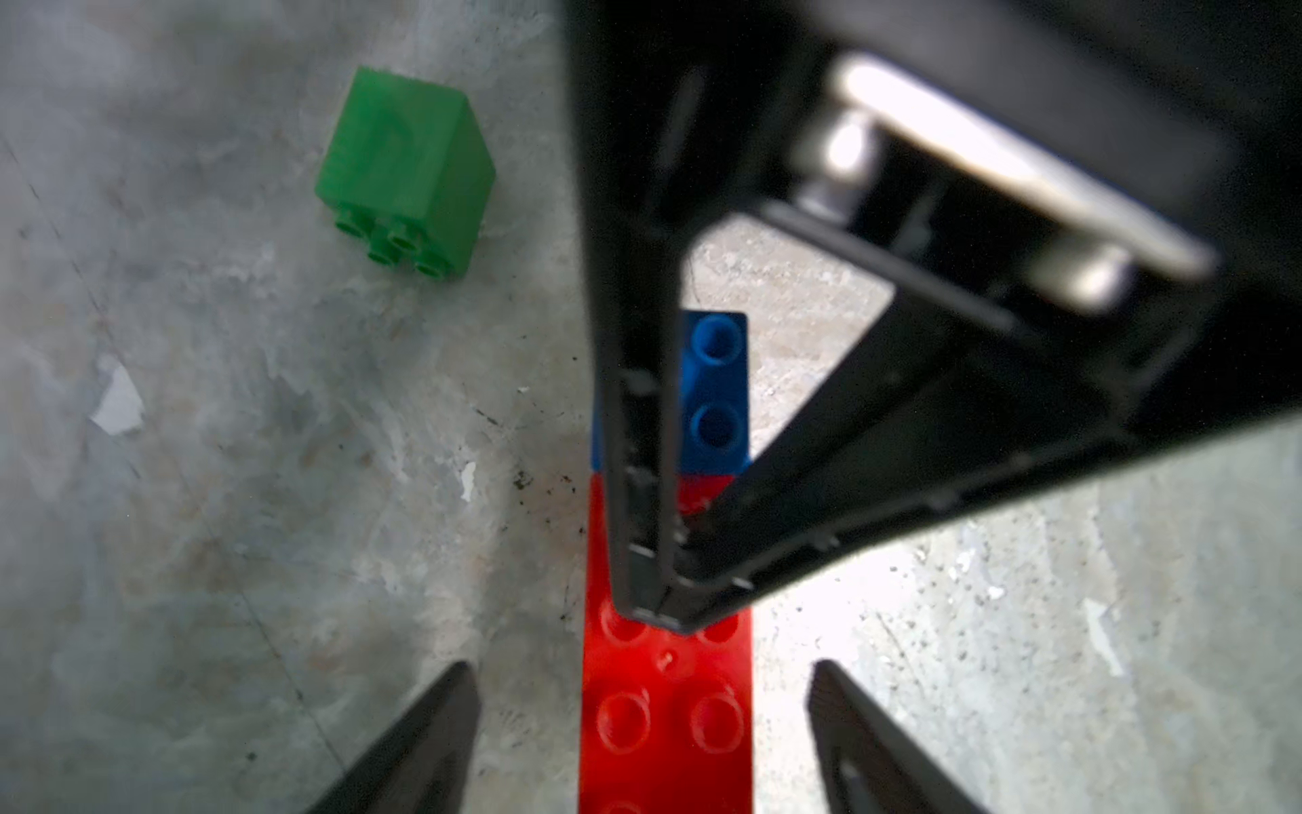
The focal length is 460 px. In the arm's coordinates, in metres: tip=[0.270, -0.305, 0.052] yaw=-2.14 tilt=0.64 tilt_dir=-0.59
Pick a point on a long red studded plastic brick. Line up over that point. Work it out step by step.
Long red studded plastic brick: at (666, 719)
Going straight down, the gripper lands at: (643, 673)
Gap right in the image ≈ 0.004 m
Gap up in the image ≈ -0.005 m
Image right, in the arm's axes = (cos(yaw), sin(yaw)) = (cos(-2.14), sin(-2.14)) = (-0.539, -0.842)
Image up, in the arm's axes = (-sin(yaw), cos(yaw)) = (0.842, -0.539)
Move = gap right × image right + gap up × image up = 0.004 × (-0.539, -0.842) + (-0.005) × (0.842, -0.539) = (-0.006, -0.001) m
Target = tip + move = (0.270, -0.305) + (-0.006, -0.001) = (0.264, -0.306) m
Length of the move = √((-0.006)² + (-0.001)²) = 0.006 m
Lined up already (within 0.02 m)? 0.006 < 0.02, so yes
